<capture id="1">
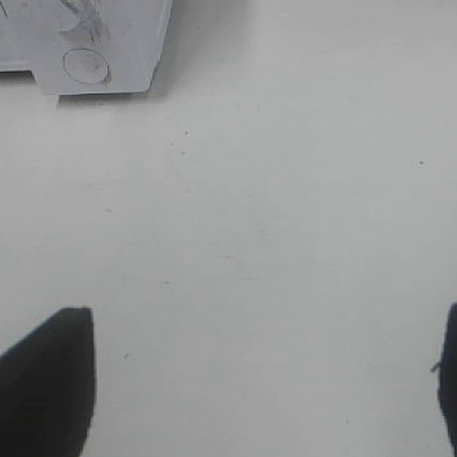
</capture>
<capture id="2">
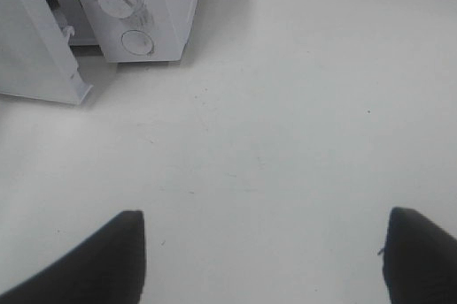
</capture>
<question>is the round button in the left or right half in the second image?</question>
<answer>left</answer>
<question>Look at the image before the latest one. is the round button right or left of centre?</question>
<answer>left</answer>
